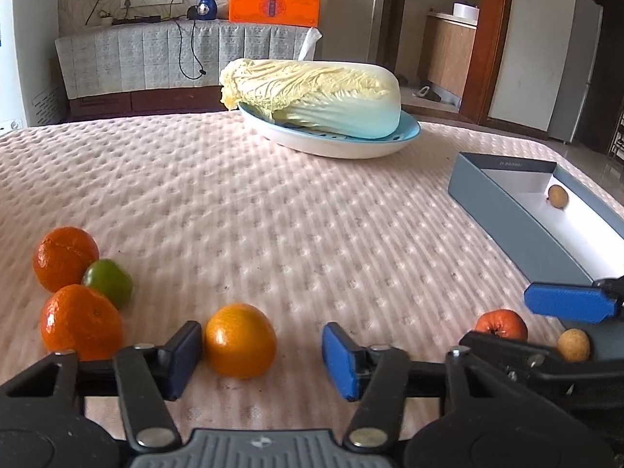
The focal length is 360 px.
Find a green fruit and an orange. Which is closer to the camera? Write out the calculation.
Green fruit: at (108, 281), depth ≈ 17.0 cm
Orange: at (240, 339), depth ≈ 14.5 cm
Depths: 14.5 < 17.0
Answer: orange
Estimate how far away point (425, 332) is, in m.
0.181
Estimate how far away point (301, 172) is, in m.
0.318
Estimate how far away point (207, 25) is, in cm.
137.9
